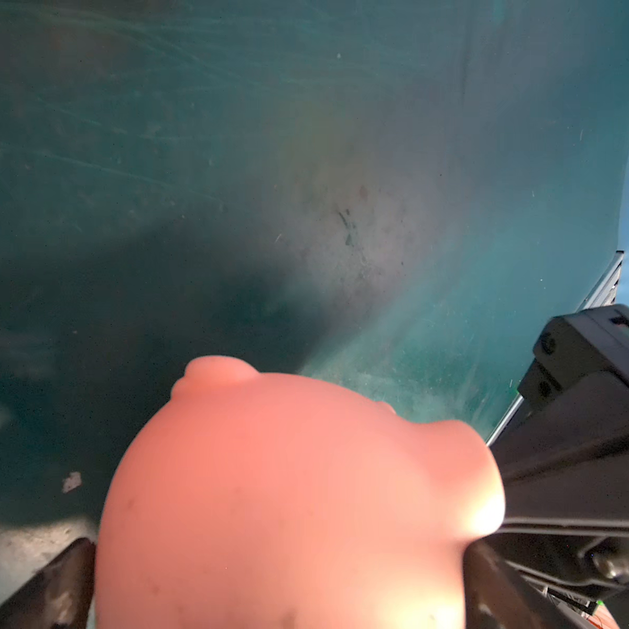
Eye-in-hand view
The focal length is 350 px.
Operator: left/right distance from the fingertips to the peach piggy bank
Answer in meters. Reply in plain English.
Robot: Measured sideways from the fingers, the position of the peach piggy bank is 0.004 m right.
